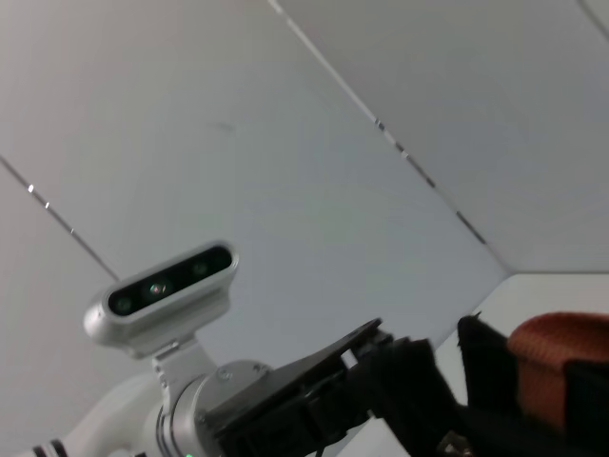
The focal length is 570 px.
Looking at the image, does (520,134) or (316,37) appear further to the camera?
(316,37)

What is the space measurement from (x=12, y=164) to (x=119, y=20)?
225 mm

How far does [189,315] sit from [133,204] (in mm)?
484

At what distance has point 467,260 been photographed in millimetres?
831

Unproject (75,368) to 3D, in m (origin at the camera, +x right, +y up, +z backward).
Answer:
(-0.287, -0.170, -0.710)

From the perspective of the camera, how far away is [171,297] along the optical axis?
0.887ft

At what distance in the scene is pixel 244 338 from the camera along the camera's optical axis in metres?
0.757

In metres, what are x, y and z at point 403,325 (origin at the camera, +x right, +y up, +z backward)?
(0.130, -0.133, -0.804)

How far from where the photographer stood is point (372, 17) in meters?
0.648

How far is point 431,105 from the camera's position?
2.239 feet

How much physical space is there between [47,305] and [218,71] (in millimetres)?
367

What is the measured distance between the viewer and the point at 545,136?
1.876 ft

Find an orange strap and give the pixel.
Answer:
[557,347]

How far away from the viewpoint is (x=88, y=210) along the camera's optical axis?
725mm

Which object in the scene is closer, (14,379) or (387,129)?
(14,379)

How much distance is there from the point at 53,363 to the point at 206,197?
0.274 meters

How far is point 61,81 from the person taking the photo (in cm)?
72.7

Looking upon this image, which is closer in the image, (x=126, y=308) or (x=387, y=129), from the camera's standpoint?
(x=126, y=308)
